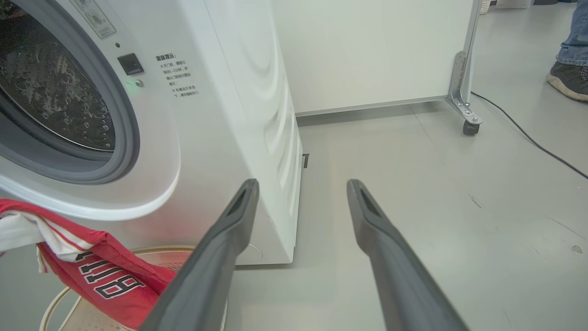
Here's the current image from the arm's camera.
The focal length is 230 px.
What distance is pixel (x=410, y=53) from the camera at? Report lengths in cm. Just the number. 73.2
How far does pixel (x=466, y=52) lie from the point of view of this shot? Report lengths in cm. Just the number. 71.7
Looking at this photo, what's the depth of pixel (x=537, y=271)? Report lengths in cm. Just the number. 39.7
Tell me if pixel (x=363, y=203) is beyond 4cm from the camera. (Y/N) Y.
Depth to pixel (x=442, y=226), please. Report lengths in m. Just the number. 0.514
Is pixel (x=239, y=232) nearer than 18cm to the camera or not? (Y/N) Y.
